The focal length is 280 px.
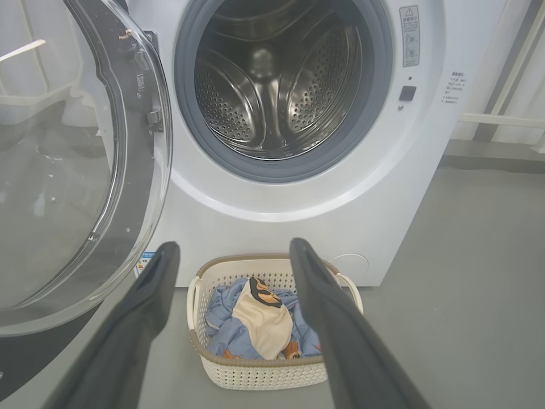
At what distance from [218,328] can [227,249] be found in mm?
151

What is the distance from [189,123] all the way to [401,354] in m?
0.58

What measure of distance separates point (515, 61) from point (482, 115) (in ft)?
0.80

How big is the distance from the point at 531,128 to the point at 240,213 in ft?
5.08

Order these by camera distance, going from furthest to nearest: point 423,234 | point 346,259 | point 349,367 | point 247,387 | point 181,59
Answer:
1. point 423,234
2. point 346,259
3. point 247,387
4. point 181,59
5. point 349,367

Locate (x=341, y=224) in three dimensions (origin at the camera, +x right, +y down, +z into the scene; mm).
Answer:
(132, 39, 578)

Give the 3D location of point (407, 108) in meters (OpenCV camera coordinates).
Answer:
(0.211, -0.152, 0.470)

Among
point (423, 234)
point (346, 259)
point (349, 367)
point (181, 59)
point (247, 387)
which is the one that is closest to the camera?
point (349, 367)

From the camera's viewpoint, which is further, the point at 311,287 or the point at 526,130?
the point at 526,130

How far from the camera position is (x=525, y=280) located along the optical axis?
0.81 metres

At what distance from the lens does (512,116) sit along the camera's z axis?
135.2 cm

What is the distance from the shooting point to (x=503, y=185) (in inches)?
49.91

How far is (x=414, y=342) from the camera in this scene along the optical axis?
0.62 m

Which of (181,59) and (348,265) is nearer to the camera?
(181,59)

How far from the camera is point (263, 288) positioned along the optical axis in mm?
568

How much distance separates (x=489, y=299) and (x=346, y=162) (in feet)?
1.78

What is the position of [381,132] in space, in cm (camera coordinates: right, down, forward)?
(17.9, -12.0, 49.1)

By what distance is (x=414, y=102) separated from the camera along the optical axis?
0.47 metres

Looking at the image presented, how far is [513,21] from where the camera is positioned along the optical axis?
1149 mm

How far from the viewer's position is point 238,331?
523 millimetres

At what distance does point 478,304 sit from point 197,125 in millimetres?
759

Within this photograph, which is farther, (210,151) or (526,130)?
(526,130)

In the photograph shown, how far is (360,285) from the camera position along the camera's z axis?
0.70m
